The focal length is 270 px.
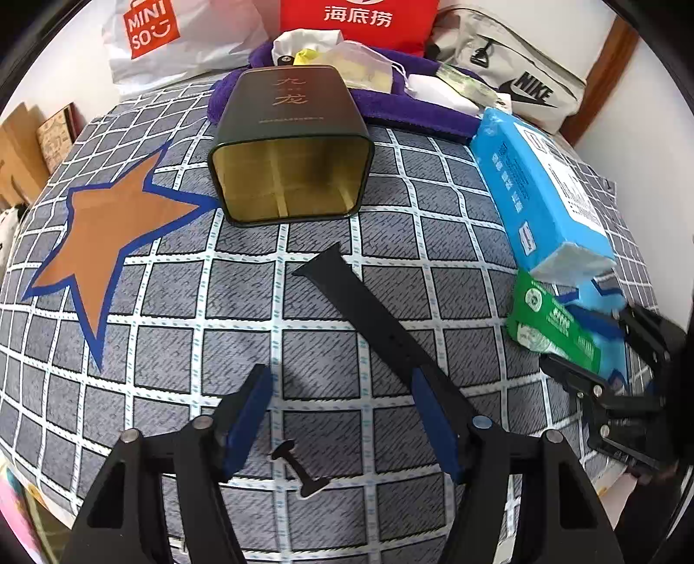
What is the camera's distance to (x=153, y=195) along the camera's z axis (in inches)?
5.82

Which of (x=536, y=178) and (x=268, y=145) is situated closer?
(x=268, y=145)

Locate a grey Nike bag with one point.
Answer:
(520, 73)

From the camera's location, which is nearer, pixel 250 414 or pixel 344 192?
pixel 250 414

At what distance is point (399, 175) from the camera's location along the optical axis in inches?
7.38

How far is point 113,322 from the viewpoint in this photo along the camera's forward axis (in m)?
0.11

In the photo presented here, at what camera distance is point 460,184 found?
19.4 cm

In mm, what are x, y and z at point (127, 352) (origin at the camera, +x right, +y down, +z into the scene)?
(-120, 28, 110)

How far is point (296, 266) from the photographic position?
143 mm

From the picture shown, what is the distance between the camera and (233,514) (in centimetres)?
8.8

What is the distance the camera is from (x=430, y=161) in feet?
0.65

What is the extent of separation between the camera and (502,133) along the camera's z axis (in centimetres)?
16.0

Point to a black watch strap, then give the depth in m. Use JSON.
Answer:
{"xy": [382, 321], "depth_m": 0.138}

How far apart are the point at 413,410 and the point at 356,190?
121mm

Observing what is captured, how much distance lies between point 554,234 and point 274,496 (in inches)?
8.37

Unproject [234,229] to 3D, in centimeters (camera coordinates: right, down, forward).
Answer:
(-6.5, -4.3, 14.6)

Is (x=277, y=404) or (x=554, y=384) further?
(x=554, y=384)

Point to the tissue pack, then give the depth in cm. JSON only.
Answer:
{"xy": [541, 191], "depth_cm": 13.1}

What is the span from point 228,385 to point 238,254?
0.234 feet

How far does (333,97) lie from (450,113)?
0.14 metres

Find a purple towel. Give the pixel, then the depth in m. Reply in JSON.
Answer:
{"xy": [416, 113], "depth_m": 0.192}

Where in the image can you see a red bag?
(359, 21)

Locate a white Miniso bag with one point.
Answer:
[165, 39]
